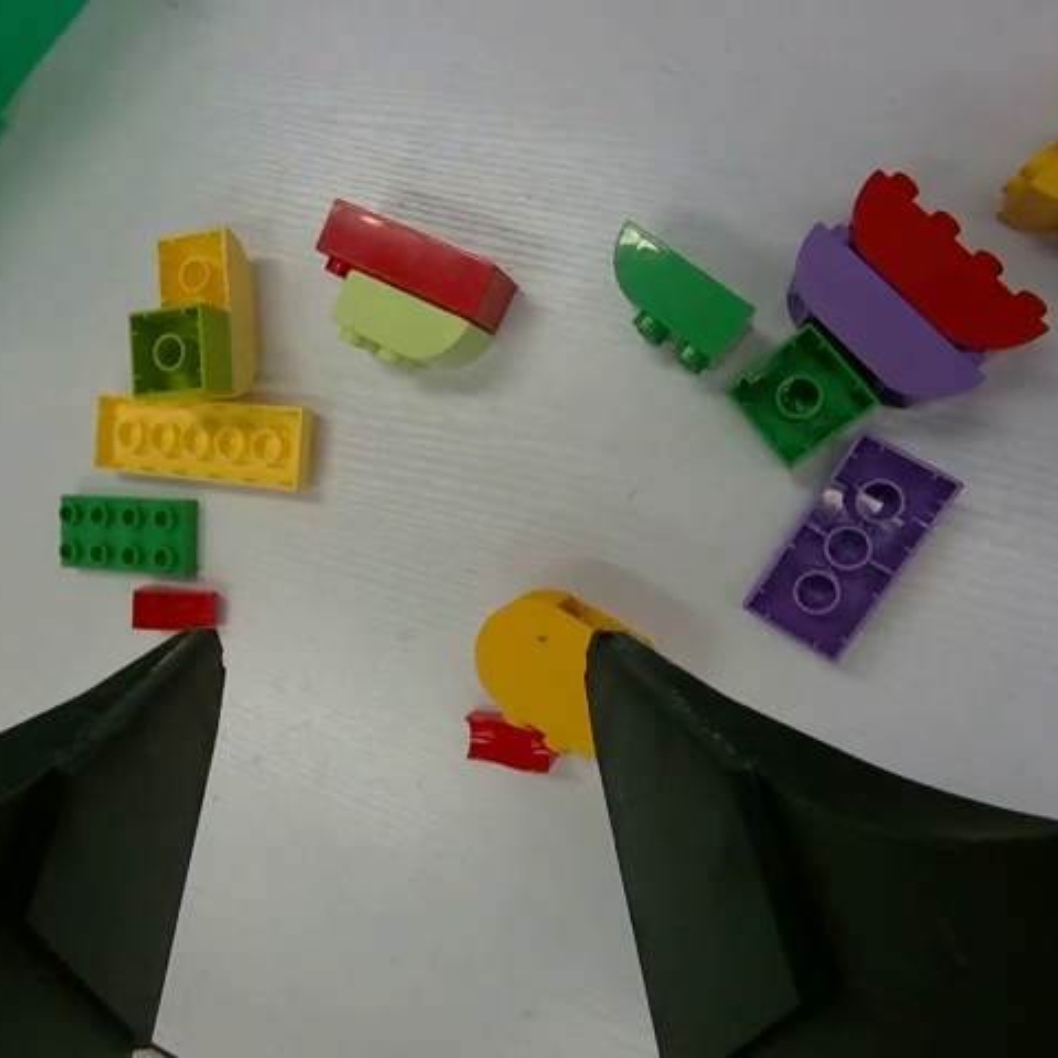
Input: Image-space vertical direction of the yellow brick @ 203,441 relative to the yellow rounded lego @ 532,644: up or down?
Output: Up.
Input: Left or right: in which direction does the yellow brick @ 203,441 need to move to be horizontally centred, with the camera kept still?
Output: Right.
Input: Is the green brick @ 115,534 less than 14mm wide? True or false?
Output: False.
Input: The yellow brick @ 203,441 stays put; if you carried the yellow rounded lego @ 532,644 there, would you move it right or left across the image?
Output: Left.
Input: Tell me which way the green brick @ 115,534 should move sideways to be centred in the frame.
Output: Right.
